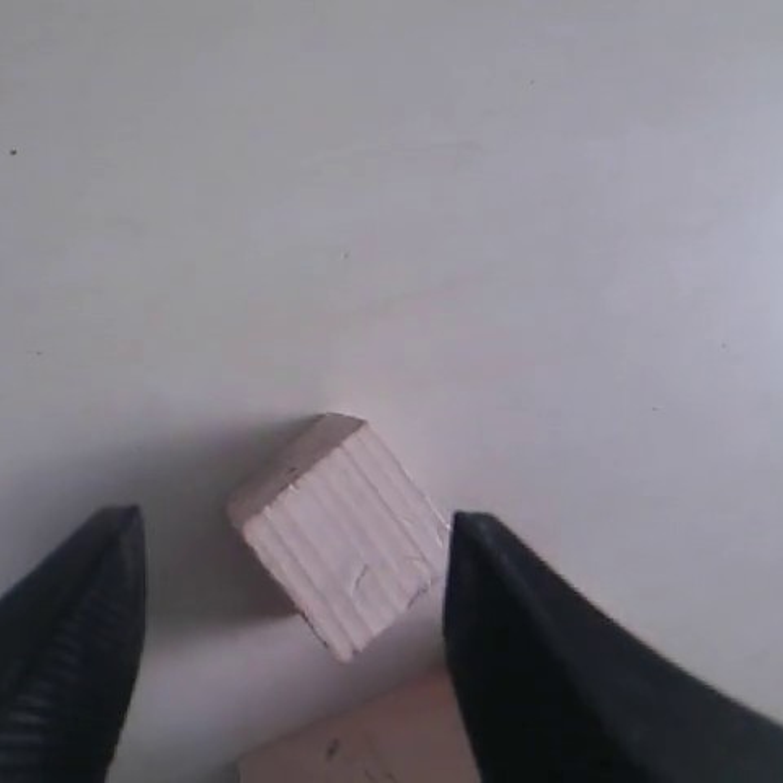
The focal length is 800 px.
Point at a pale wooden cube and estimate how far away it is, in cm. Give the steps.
Location: (335, 517)
Endpoints: (281, 454), (406, 607)
Size in the image = sqrt((406 - 281)**2 + (607 - 454)**2) = 198 px
Actual size ~ 6.1 cm
Distance = focal length * actual size / size in the image = 800 * 6.1 / 198 = 24.6 cm
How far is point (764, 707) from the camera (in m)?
0.31
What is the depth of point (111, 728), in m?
0.10
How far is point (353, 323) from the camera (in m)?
0.28
